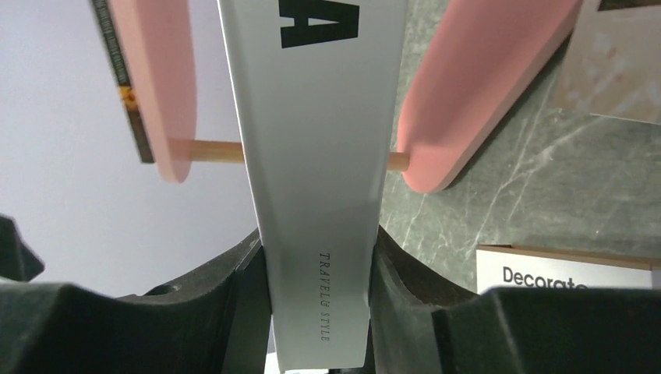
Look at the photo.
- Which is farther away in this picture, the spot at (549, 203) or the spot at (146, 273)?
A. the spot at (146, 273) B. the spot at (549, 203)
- A.
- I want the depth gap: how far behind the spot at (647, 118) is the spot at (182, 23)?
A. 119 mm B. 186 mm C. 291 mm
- B.
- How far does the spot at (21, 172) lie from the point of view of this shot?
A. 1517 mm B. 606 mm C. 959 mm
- B.
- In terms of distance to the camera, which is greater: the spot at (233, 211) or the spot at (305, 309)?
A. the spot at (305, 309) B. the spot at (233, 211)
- B.
